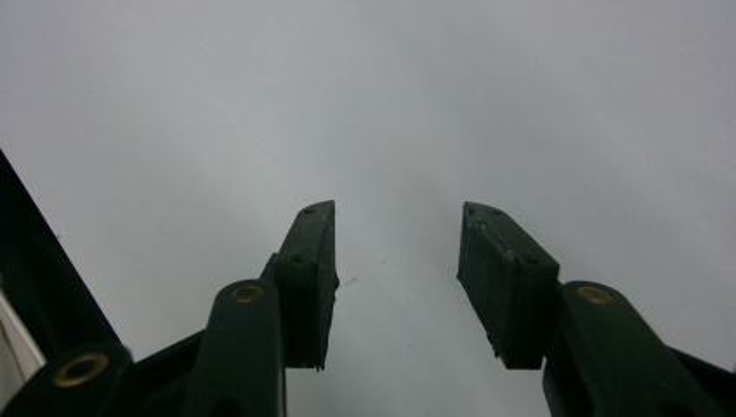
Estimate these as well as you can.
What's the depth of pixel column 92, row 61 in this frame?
217 mm
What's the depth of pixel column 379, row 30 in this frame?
197 mm
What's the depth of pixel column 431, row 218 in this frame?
184 mm
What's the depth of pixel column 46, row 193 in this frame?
213 mm
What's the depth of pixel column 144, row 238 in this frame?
203 mm
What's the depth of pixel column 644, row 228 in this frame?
171 mm
